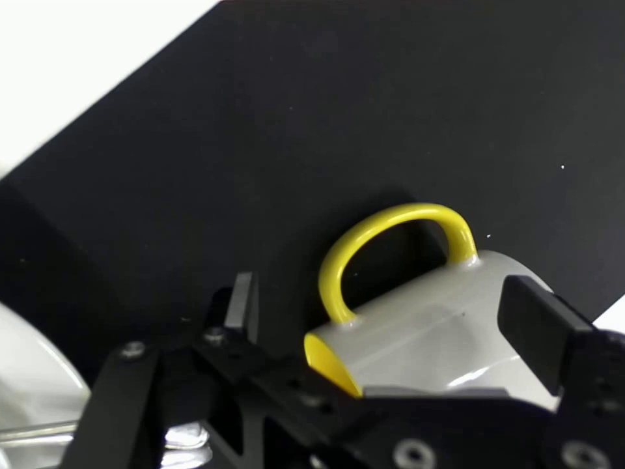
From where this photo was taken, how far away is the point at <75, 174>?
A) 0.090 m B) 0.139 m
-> B
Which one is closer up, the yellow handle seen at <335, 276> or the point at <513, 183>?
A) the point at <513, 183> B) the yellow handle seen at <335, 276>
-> B
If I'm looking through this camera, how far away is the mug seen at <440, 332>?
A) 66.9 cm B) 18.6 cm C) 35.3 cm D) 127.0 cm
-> B
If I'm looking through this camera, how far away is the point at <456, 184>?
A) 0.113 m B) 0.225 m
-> B
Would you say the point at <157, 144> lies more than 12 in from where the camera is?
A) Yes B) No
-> B
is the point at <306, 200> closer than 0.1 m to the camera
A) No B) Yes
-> A
